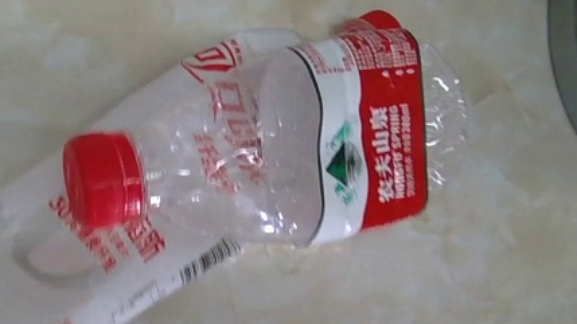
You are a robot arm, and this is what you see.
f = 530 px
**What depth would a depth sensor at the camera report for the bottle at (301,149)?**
19.9 cm

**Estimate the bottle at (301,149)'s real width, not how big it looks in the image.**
7.4 cm

